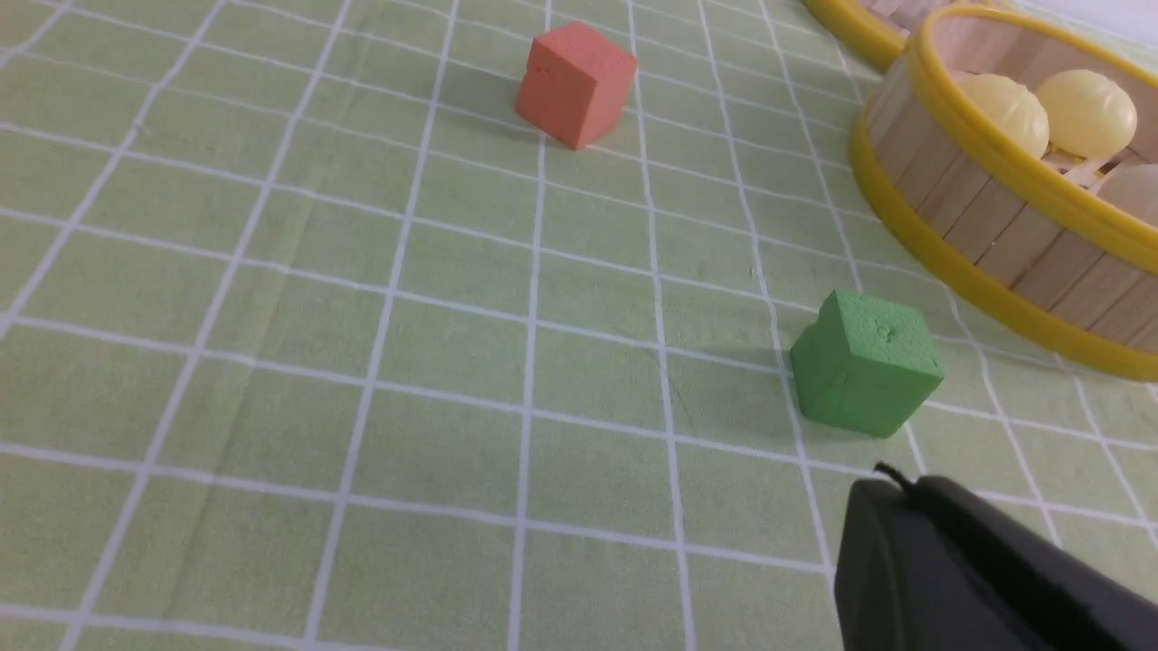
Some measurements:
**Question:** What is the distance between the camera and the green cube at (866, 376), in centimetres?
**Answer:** Its depth is about 27.1 cm.

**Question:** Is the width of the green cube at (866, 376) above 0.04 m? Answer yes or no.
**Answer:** yes

